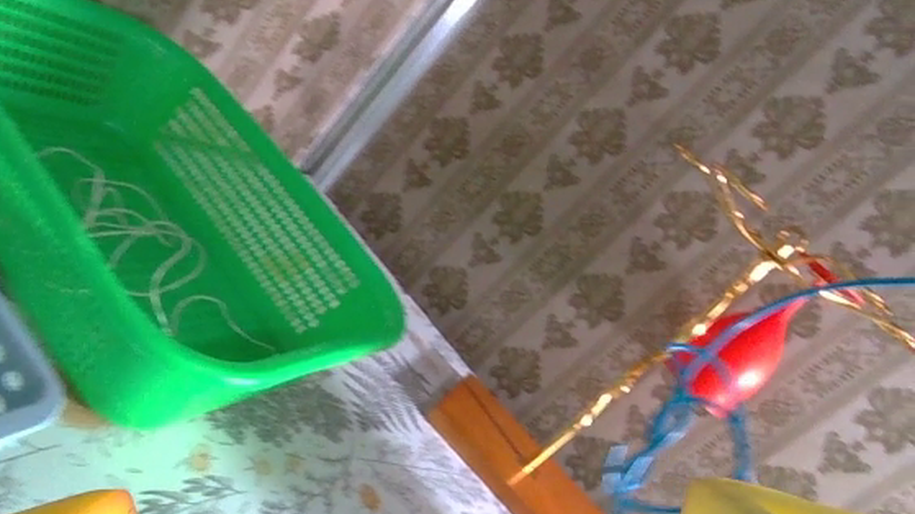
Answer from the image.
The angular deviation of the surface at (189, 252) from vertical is 87 degrees.
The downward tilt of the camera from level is 16 degrees.
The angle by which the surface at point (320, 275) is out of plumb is 12 degrees.
